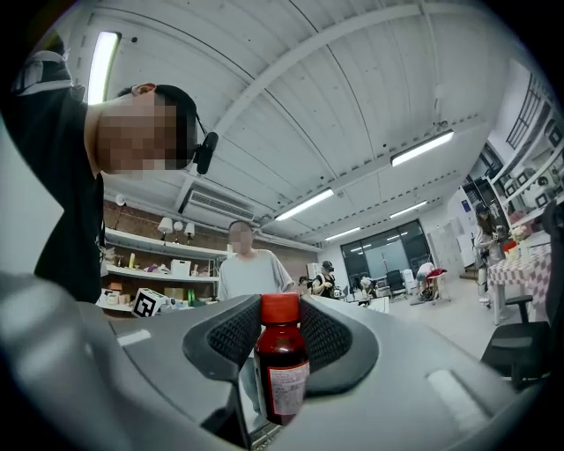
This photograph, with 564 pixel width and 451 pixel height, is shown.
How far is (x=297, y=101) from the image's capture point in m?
1.089

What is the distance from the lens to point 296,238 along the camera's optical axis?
4.736m

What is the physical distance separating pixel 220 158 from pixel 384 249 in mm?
5512

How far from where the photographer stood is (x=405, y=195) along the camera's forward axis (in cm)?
285.9

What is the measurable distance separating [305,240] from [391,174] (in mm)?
3377

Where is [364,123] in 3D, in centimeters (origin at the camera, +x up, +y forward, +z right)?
(130.8, 130.2, 104.1)

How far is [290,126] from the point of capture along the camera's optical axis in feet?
4.448

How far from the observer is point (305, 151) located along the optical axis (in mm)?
1717

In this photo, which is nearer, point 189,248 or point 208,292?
point 189,248

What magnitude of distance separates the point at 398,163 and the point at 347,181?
852mm

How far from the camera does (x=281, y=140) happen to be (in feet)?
4.959

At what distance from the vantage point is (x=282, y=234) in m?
4.470

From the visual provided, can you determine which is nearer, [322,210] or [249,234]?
[249,234]

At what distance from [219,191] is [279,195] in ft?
3.643

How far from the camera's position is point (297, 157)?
1787 mm

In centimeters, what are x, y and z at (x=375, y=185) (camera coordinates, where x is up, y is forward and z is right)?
(88.6, 251.8, 203.5)

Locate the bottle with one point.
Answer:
[283,365]

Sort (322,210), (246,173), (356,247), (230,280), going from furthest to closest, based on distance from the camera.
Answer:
1. (356,247)
2. (322,210)
3. (246,173)
4. (230,280)
